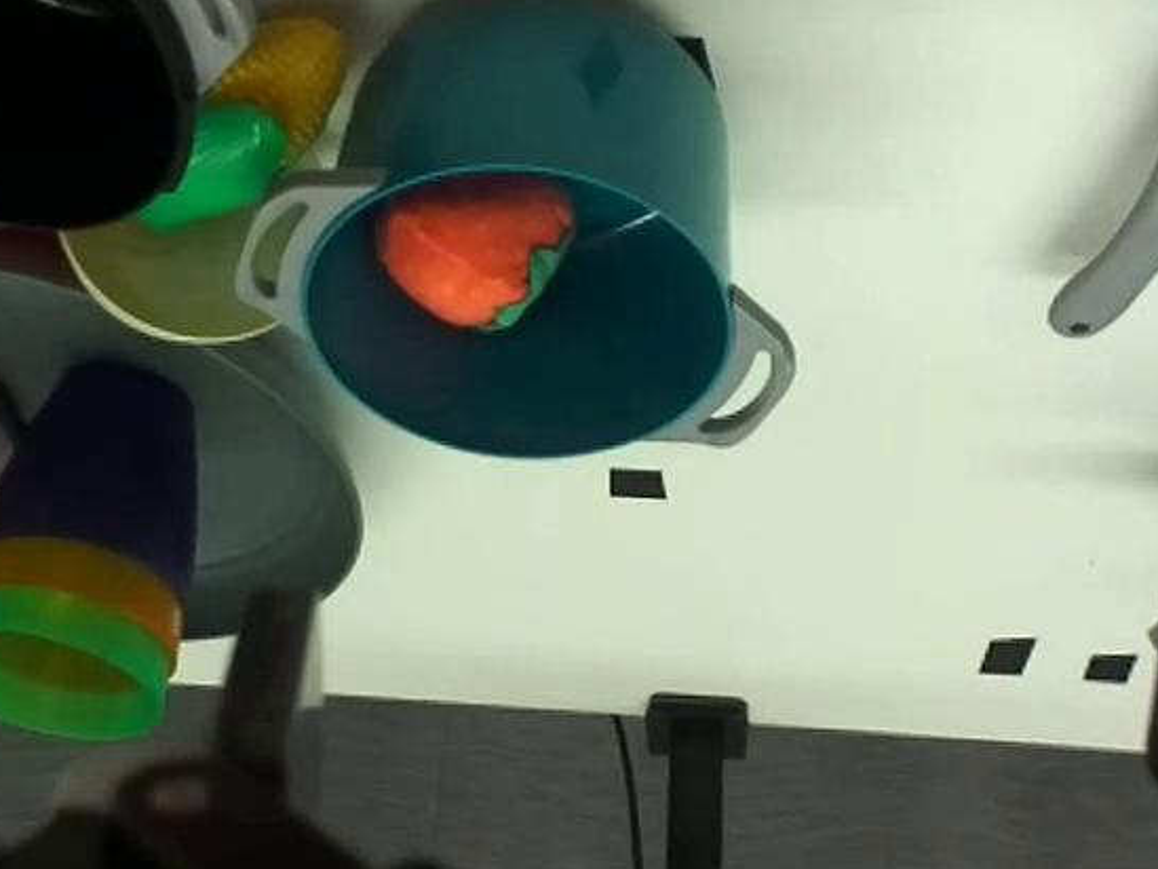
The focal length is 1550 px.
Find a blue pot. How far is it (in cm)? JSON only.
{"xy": [551, 87], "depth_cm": 38.5}
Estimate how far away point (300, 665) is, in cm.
13.8
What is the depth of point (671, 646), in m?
0.685
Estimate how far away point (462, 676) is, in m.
0.733
